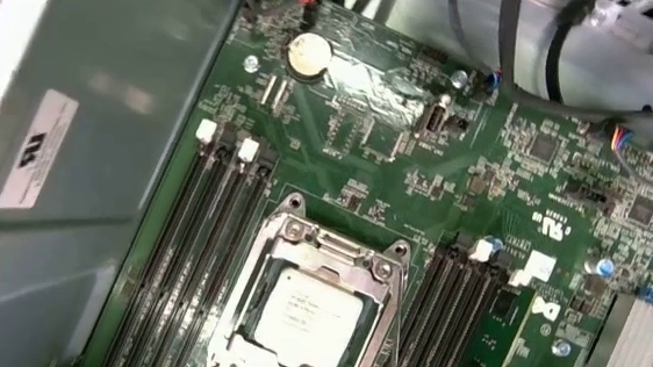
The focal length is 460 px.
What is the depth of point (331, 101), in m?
0.221
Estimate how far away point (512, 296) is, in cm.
20.2
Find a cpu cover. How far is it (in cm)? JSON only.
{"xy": [345, 246], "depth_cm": 21.6}
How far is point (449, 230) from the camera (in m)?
0.222
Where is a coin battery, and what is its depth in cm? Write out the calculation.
Pixel: (310, 56)
Opposite edges: (299, 81), (315, 33)
Span in the image = sqrt((315 - 299)^2 + (81 - 33)^2) = 51 px
True span: about 2.3 cm
Distance from the camera = focal length * true span / span in the image = 460 * 2.3 / 51 = 20.7 cm
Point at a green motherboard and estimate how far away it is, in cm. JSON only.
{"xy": [374, 151], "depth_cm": 22.2}
